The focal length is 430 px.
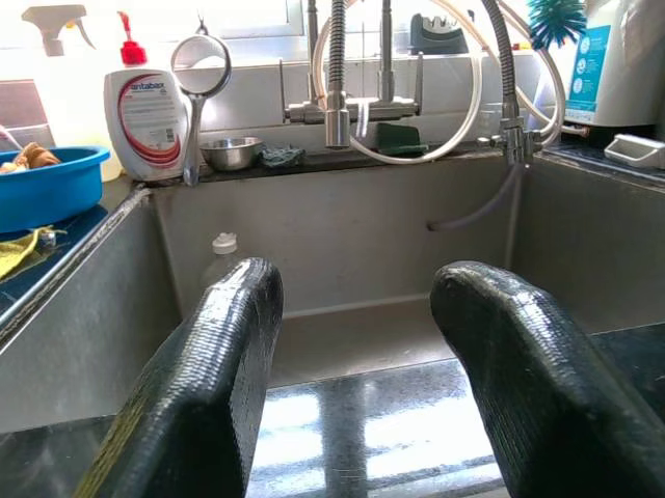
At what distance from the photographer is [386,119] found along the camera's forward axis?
0.575m

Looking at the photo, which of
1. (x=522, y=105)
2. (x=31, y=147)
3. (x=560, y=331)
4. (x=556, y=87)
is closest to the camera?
(x=560, y=331)

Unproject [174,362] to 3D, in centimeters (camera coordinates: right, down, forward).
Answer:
(-2.3, 1.6, 5.9)

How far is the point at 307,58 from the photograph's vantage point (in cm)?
55.8

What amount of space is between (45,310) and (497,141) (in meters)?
0.453

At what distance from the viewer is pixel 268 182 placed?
559 mm

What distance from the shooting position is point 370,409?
6.04 inches

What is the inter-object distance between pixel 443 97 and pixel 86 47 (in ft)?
1.550

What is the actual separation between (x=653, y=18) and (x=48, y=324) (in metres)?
0.668

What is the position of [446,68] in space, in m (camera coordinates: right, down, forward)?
(0.161, -0.262, 0.598)

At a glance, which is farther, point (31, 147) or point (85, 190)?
point (31, 147)

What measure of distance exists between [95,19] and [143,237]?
26.3 cm

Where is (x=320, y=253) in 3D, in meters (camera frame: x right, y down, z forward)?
(-0.022, 0.007, 0.611)

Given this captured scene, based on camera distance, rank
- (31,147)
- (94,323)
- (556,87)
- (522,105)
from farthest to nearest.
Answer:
1. (522,105)
2. (556,87)
3. (31,147)
4. (94,323)

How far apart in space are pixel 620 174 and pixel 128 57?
580mm

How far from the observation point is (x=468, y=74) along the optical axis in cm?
60.7

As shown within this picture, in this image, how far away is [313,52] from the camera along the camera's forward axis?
1.697 ft

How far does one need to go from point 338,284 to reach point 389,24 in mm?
366

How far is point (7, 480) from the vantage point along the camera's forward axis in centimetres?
13.7

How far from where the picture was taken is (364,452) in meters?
0.136

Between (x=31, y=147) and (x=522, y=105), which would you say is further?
(x=522, y=105)

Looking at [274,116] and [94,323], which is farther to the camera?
[274,116]

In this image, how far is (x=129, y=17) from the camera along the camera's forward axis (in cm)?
48.9
